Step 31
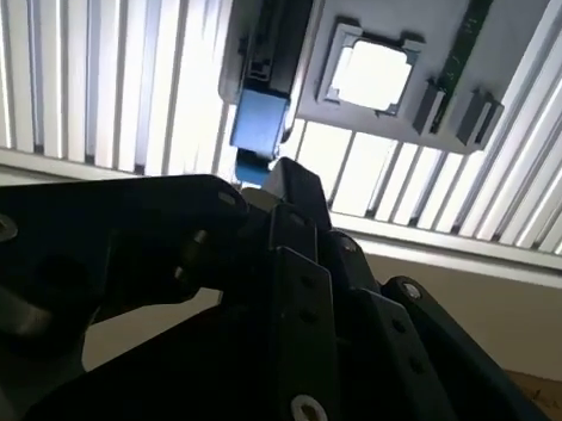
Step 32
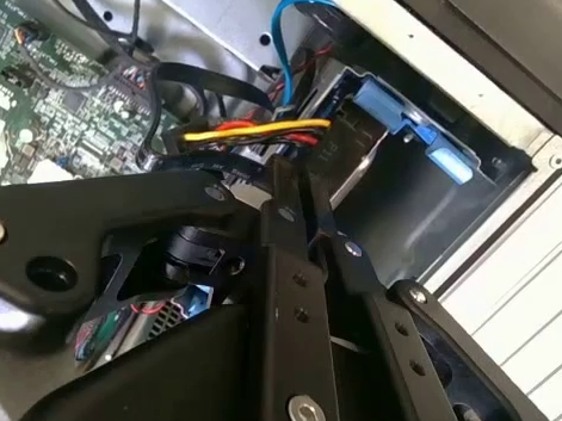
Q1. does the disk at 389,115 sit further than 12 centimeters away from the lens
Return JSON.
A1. {"answer": true}

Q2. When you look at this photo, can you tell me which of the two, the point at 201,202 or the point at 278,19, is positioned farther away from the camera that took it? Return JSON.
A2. {"answer": "point at 278,19"}

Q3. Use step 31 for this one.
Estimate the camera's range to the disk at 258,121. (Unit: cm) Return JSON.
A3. {"answer_cm": 19.7}

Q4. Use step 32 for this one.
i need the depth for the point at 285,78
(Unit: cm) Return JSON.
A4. {"answer_cm": 21.3}

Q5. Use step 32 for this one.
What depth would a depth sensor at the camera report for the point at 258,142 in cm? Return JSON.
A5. {"answer_cm": 15.6}

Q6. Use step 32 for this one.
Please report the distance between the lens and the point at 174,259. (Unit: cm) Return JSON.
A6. {"answer_cm": 10.7}

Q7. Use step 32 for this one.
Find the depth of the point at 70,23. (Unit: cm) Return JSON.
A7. {"answer_cm": 28.7}

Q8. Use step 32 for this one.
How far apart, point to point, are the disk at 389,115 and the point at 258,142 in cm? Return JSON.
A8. {"answer_cm": 4.4}

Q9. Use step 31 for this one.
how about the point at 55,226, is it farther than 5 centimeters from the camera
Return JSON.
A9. {"answer": true}

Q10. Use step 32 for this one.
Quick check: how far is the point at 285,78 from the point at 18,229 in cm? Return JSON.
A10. {"answer_cm": 15.9}

